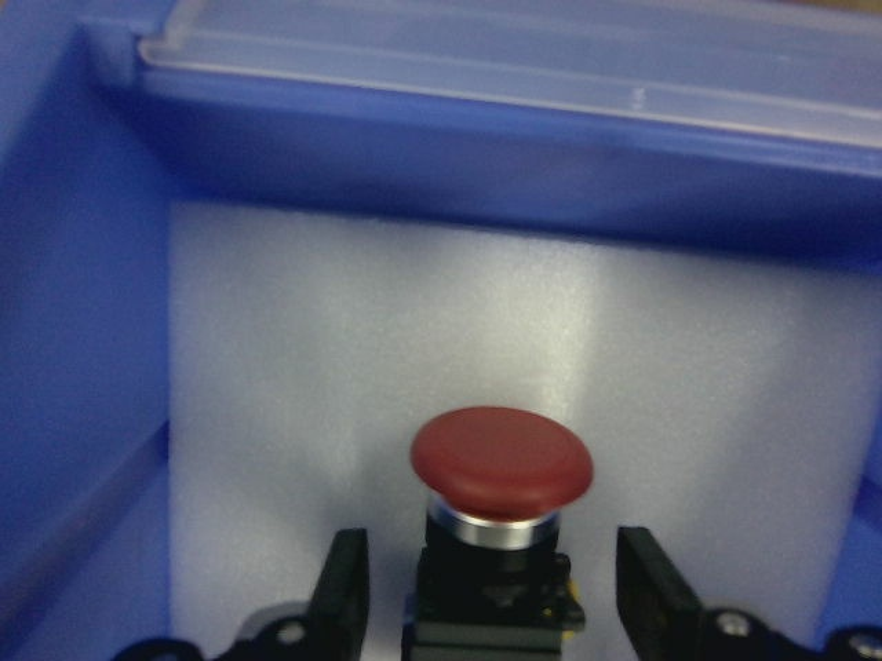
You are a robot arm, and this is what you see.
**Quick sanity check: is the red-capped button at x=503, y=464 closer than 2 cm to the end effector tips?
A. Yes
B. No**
B

